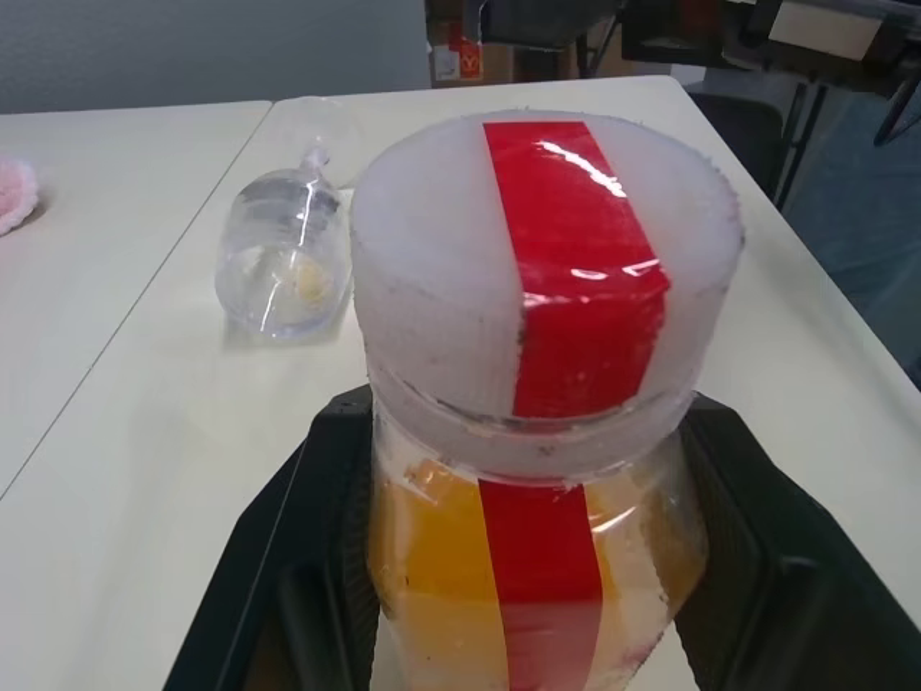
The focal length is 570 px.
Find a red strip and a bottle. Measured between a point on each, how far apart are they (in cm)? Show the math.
Red strip: at (541, 550), depth ≈ 6.1 cm
Bottle: at (504, 553), depth ≈ 6.1 cm
Offset in the image plane ≈ 0.4 cm
Depth offset = 6.1 - 6.1 = 0.0 cm
Straight-line distance = sqrt(offset in the image plane^2 + depth offset^2) = sqrt(0.4^2 + 0.0^2) = 0.4 cm
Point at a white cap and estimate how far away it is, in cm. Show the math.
Pixel: (544, 255)
Edge pixels: (356, 294), (723, 294)
Span in the image = 723 - 356 = 367 px
Actual span ≈ 3.7 cm
Distance from the camera = focal length * actual span / span in the image = 570 * 3.7 / 367 = 5.7 cm
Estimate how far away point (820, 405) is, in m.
0.26
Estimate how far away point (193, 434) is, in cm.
25.3
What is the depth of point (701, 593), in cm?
6.9
